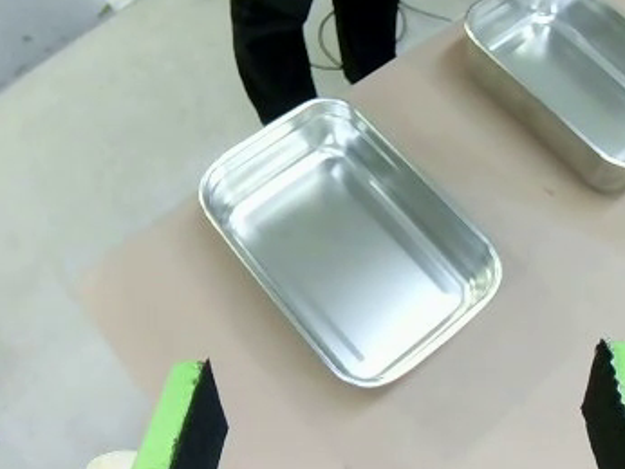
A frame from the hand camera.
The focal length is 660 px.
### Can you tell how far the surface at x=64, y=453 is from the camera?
126.2 cm.

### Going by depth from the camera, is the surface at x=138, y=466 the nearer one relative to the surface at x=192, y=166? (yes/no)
Yes.

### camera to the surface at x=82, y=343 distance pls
136.7 cm.

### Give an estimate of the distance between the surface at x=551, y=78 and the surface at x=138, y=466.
50.0 cm.

